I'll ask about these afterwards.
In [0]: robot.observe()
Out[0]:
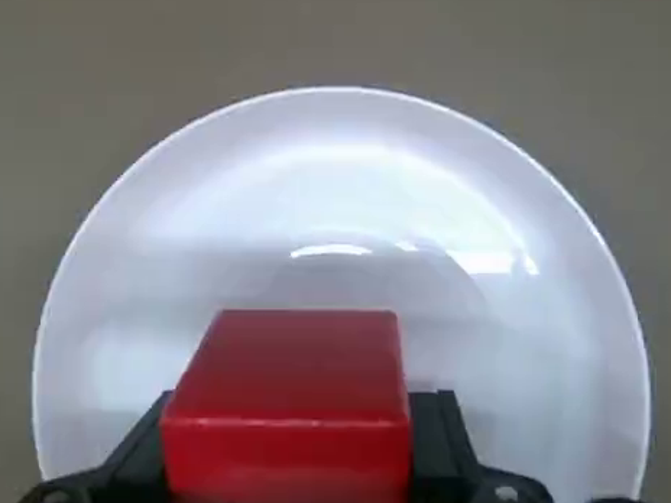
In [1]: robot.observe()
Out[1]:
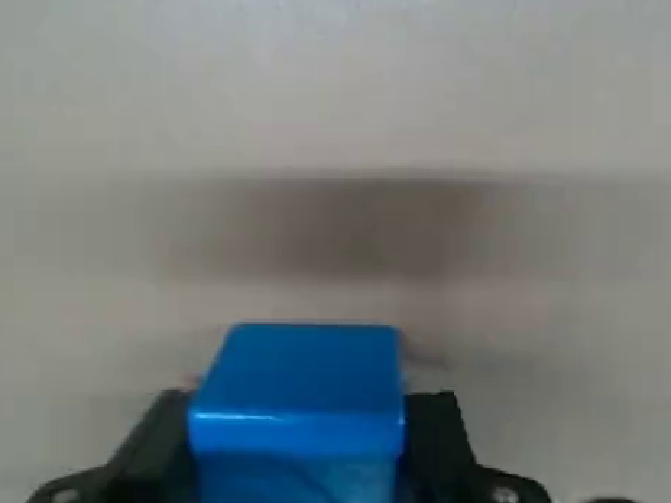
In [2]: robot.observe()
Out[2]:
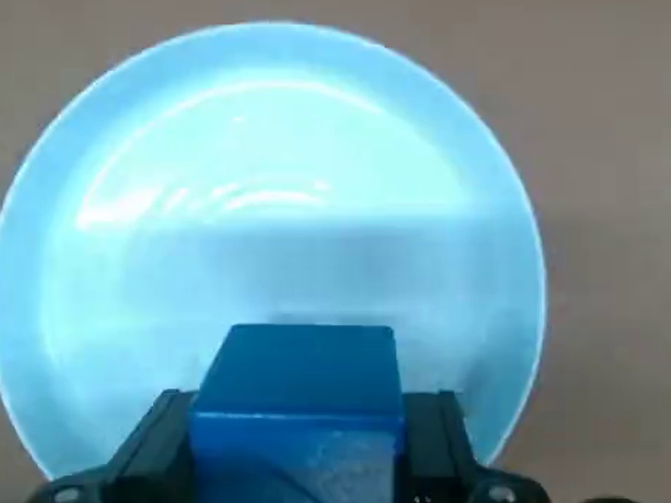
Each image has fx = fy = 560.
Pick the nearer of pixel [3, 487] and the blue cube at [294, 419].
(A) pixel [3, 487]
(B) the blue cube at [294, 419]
(B)
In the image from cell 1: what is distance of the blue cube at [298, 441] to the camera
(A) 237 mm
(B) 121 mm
(B)
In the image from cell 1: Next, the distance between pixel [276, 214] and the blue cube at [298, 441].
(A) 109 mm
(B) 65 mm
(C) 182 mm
(B)
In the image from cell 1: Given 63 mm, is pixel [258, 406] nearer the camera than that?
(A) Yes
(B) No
(B)
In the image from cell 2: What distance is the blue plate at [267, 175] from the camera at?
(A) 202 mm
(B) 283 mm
(A)
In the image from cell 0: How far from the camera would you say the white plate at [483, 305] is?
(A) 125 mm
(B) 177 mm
(B)
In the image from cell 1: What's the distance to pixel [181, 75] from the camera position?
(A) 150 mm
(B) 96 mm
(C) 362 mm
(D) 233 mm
(A)
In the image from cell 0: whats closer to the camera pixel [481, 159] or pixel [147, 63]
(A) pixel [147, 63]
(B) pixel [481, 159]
(B)
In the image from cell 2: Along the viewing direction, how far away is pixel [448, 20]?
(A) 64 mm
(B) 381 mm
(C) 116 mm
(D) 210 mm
(D)
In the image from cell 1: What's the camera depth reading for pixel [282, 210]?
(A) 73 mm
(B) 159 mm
(B)
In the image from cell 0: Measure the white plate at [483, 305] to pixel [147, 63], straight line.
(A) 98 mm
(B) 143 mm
(B)
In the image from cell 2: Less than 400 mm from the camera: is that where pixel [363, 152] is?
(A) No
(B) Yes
(B)
